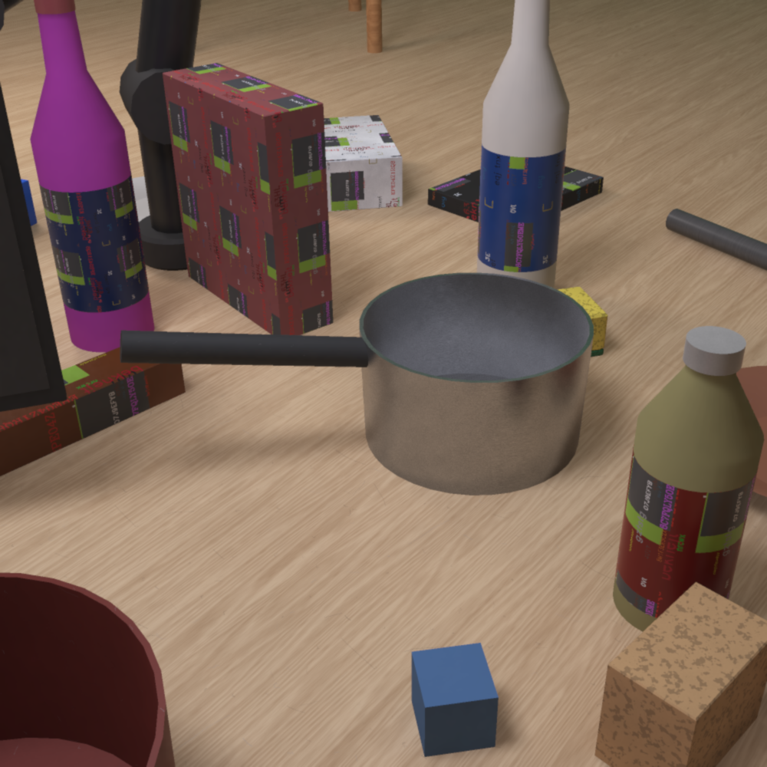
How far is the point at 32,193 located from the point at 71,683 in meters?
0.87

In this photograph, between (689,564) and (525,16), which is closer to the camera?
(689,564)

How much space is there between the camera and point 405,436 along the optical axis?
0.70 m

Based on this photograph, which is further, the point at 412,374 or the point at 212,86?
the point at 212,86

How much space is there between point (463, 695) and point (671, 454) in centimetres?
16.6

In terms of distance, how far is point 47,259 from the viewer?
1.06 metres

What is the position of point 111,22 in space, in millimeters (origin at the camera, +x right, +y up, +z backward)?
(-569, 755, -2088)

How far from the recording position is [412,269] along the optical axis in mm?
1030

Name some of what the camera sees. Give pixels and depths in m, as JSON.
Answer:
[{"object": "bottle", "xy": [87, 192], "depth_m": 0.814}]

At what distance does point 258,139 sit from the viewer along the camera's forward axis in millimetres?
814

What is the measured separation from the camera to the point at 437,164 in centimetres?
130.5

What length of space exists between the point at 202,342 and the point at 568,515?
0.28 metres

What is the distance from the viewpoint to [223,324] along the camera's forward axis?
36.76 inches

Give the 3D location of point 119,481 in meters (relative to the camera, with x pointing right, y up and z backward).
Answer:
(-0.193, -0.071, -0.727)

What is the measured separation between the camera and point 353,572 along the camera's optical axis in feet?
2.10

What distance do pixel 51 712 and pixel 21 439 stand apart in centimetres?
26.9

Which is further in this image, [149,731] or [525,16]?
[525,16]

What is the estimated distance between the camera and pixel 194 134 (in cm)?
90.4
